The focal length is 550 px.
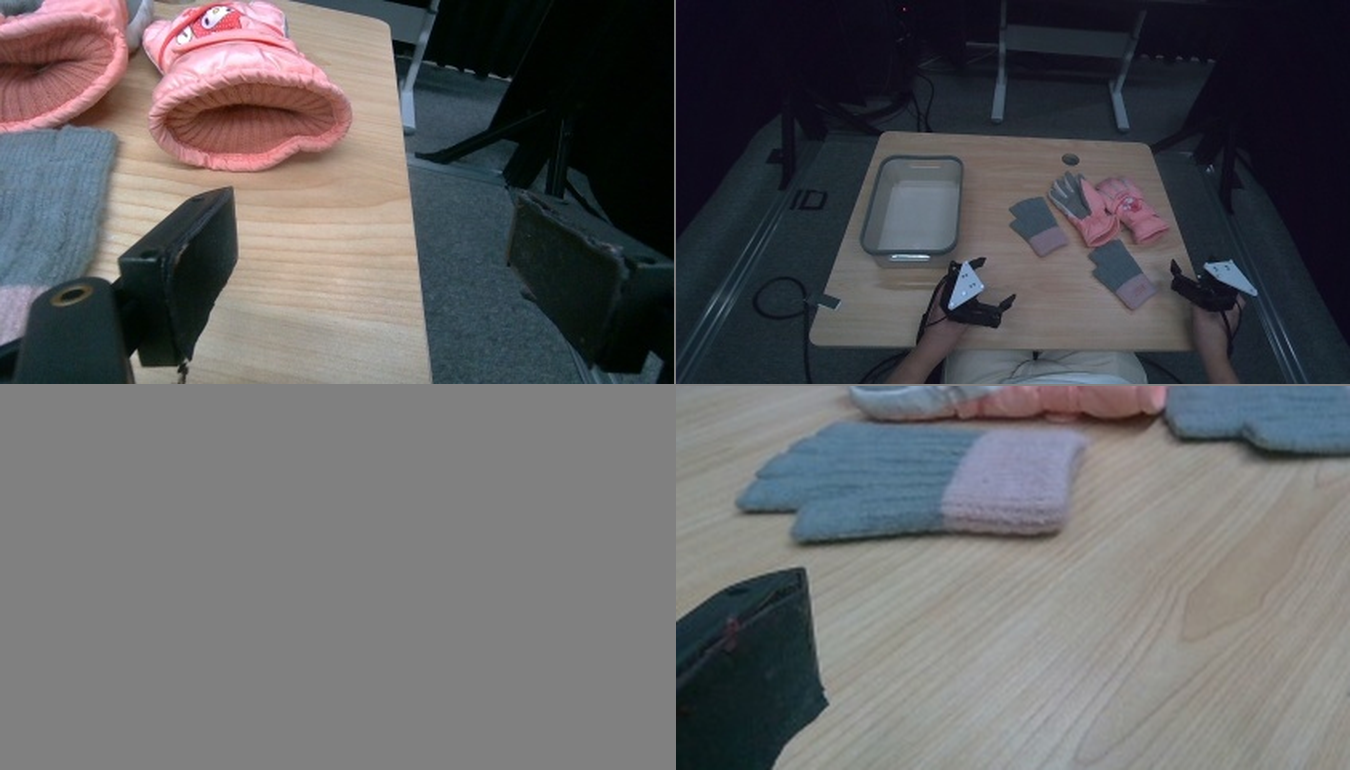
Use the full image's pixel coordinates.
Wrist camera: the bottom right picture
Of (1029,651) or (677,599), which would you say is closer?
(1029,651)

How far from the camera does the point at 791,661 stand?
8.3cm

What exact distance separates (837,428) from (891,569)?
13.4 centimetres

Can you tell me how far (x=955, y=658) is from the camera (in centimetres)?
17.8

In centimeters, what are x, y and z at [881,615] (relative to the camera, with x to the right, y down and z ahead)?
(-4.6, 1.3, 19.8)

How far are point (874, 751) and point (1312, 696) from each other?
0.411 ft

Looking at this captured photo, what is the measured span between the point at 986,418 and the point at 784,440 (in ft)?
0.391

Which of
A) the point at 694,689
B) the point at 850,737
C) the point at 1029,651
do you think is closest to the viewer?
the point at 694,689

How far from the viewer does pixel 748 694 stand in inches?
2.86

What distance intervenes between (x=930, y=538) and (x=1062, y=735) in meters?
0.113

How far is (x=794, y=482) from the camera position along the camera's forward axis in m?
0.265

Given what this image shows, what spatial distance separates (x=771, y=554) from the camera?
233mm

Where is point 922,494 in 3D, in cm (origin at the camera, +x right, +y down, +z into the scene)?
(-3.9, -3.6, 24.1)

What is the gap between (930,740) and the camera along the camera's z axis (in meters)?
0.154

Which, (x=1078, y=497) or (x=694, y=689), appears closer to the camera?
(x=694, y=689)

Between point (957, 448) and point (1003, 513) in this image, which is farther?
point (957, 448)

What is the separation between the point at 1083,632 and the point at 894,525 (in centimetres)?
9.7

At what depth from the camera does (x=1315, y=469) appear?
26.1 centimetres

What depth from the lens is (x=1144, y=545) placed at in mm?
220

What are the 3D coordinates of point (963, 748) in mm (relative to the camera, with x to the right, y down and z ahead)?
(-13, 46, 151)

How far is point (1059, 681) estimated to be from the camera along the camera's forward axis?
0.168 m

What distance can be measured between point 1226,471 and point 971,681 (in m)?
0.171

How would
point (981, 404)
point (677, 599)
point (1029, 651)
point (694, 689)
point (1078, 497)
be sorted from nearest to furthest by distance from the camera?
point (694, 689)
point (1029, 651)
point (677, 599)
point (1078, 497)
point (981, 404)
